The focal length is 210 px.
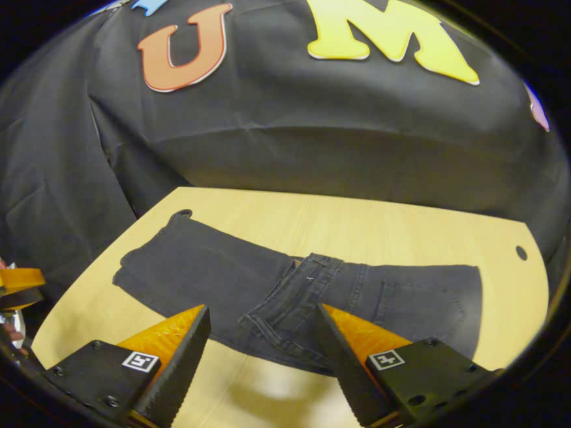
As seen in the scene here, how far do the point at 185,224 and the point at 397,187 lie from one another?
18.30 inches

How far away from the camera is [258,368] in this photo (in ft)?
0.583

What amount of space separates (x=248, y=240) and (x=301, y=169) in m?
0.207

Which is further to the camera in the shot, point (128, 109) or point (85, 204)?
point (85, 204)

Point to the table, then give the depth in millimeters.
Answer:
(365, 219), 398 millimeters

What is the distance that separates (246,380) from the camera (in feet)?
0.536

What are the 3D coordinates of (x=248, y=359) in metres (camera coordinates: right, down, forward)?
(-0.038, 0.196, 0.189)

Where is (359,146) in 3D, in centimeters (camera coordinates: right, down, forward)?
(14.5, -14.8, 36.9)

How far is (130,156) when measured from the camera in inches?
18.79

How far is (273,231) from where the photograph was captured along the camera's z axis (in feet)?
1.286

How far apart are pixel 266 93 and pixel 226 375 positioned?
52.6 cm

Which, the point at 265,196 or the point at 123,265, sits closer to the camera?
the point at 123,265

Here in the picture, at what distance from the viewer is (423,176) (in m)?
0.362

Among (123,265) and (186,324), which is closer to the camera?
(186,324)

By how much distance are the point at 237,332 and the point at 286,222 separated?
25.2 centimetres

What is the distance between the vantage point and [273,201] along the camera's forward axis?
48.0 centimetres

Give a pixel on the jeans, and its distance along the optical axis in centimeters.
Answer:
[299,291], 24.2 centimeters

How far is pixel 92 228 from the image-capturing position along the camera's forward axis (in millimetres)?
573

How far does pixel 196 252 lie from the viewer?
33.7 cm
